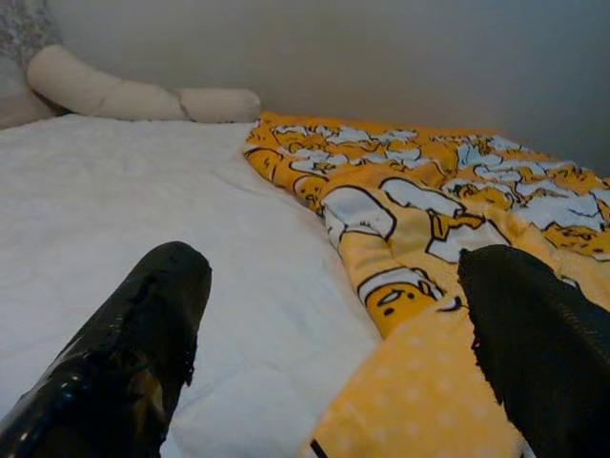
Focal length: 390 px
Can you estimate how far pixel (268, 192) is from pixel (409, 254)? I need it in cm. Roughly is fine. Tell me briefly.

roughly 34 cm

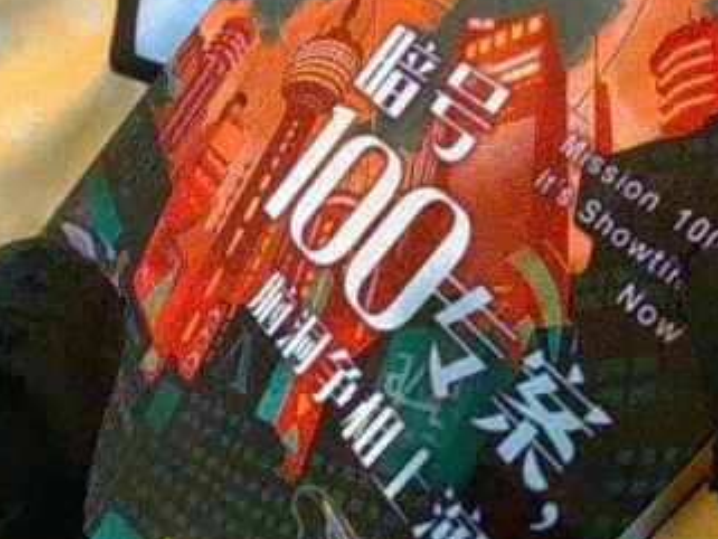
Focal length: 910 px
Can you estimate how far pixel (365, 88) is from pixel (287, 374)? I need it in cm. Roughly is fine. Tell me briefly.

roughly 5 cm

